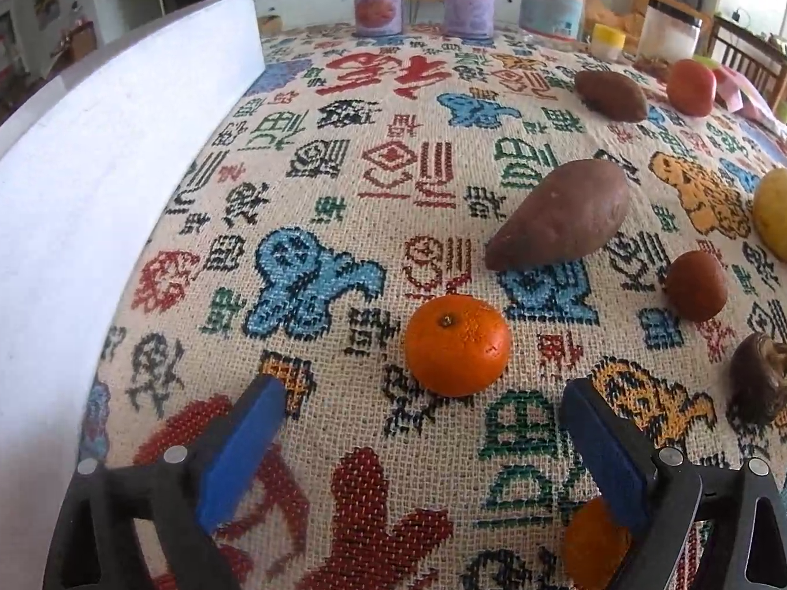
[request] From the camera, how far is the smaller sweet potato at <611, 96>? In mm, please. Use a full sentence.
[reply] The distance between the lens and the smaller sweet potato at <611, 96> is 229 mm.
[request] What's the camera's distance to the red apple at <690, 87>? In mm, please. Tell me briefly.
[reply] The depth of the red apple at <690, 87> is 253 mm.
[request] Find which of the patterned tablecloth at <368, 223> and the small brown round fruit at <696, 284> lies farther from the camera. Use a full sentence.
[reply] As for the patterned tablecloth at <368, 223> and the small brown round fruit at <696, 284>, the farther away is the patterned tablecloth.
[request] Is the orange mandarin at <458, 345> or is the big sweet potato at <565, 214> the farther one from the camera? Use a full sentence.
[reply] Depth comparison of the orange mandarin at <458, 345> and the big sweet potato at <565, 214>: the farther is the big sweet potato.
